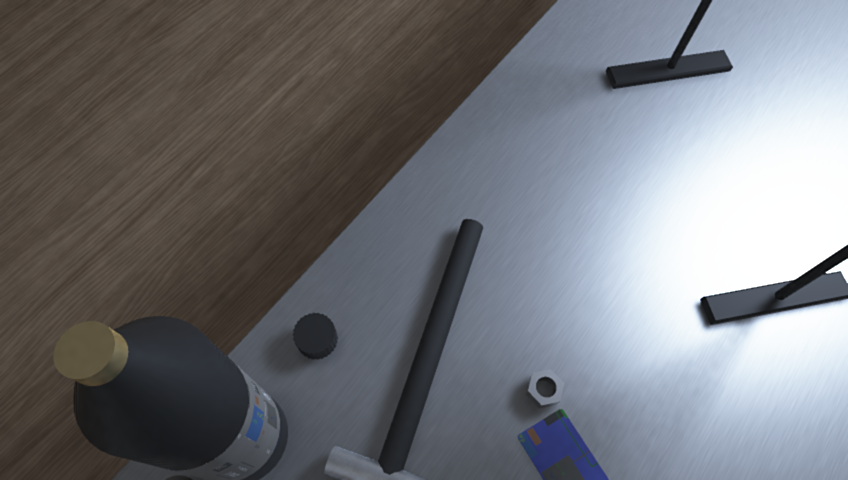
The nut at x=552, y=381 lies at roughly 60.2 centimeters from the camera.
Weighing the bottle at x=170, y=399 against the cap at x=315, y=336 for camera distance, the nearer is the bottle.
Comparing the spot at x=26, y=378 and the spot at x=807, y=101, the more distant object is the spot at x=26, y=378.
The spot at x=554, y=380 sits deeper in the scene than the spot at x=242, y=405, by 16.4 centimeters.
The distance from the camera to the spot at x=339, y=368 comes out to 61.7 centimeters.
